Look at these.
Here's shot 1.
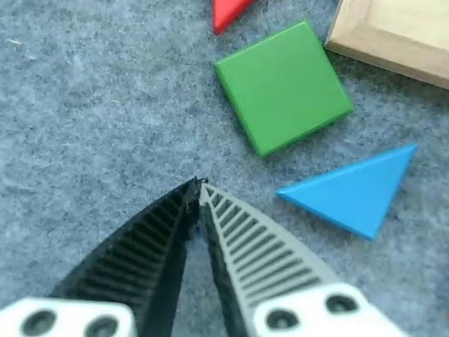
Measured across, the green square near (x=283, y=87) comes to 3.5 cm.
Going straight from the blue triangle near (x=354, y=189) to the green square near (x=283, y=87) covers 4.0 cm.
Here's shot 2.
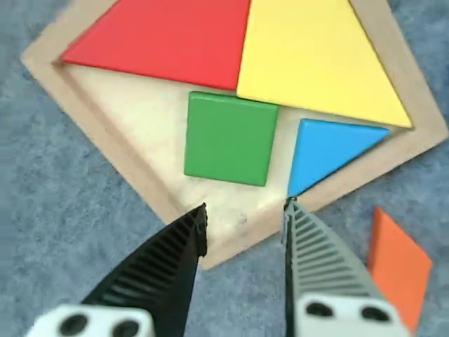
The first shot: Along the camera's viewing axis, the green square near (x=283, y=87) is 12.5 cm out.
